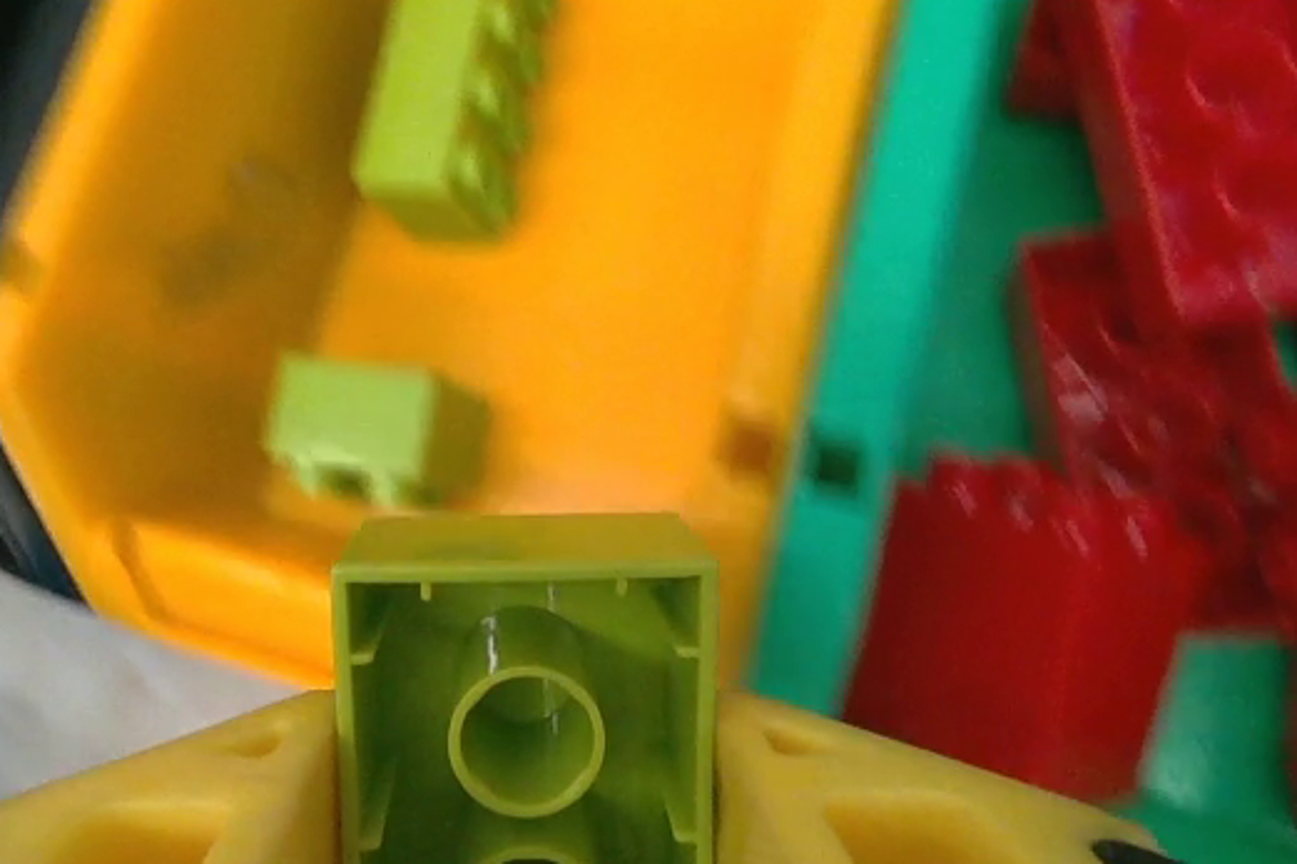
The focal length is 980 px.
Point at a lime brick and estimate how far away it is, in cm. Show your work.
Location: (526, 663)
Edge pixels: (339, 737), (710, 737)
Size in pixels = 710 - 339 = 371 px
True size ≈ 3.0 cm
Distance = focal length * true size / size in pixels = 980 * 3.0 / 371 = 7.9 cm
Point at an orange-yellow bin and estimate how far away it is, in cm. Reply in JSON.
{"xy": [845, 138], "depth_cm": 11.9}
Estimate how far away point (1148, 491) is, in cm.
14.9
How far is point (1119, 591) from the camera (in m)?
0.121
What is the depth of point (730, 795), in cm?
7.8
